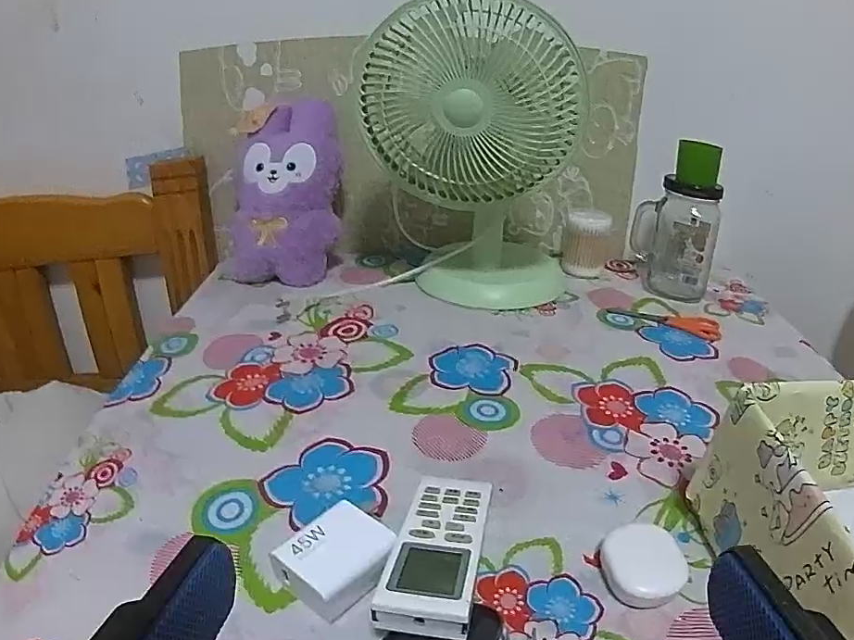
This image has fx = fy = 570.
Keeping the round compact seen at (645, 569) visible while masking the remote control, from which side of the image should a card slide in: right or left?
left
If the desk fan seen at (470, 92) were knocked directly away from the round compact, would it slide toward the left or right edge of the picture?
left
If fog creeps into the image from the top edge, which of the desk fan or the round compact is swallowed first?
the desk fan
